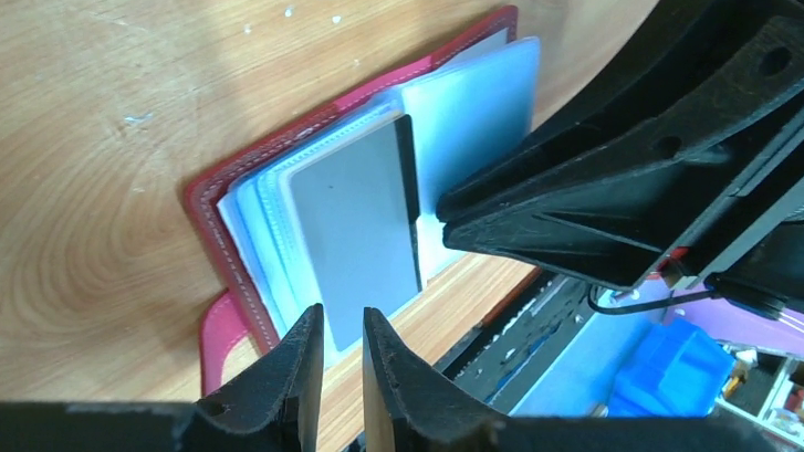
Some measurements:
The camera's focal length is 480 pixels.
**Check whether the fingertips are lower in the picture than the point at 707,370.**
no

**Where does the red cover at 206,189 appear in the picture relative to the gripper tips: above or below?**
above

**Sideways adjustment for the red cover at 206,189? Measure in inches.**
1.5 left

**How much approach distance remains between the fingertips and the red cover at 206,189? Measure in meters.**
0.021

